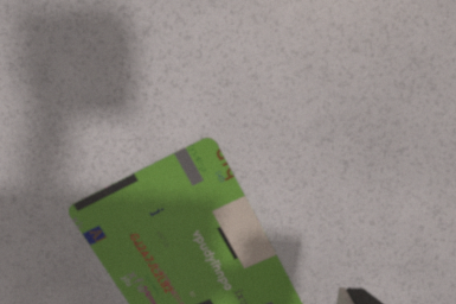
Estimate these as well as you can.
| left-right and up-down from the gripper's centerline to the surface at (333, 24) | right 4.8 centimetres, up 6.4 centimetres |
| fingertips to the card | 4.1 centimetres |
| axial distance tip to the surface at (363, 74) | 3.4 centimetres |
| claw alignment to the surface at (363, 74) | right 5.8 centimetres, up 5.1 centimetres |
